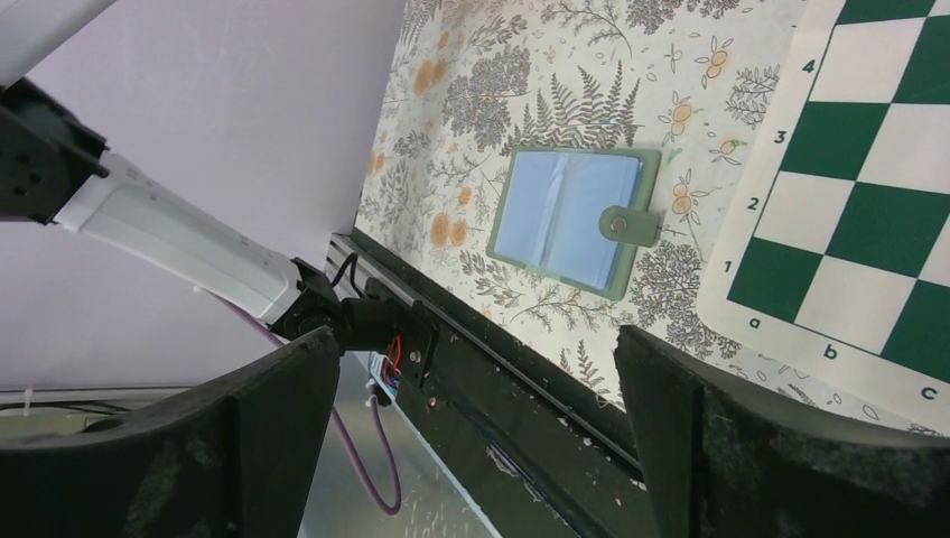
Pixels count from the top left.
Question: Along the approach direction, how far must the gripper still advance to reach the chessboard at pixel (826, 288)? No need to be exact.
Answer: It's 6 cm.

Question: Give me the side offset to the chessboard, measured from the fingertips. No need to be exact.
Answer: That's 17 cm right.

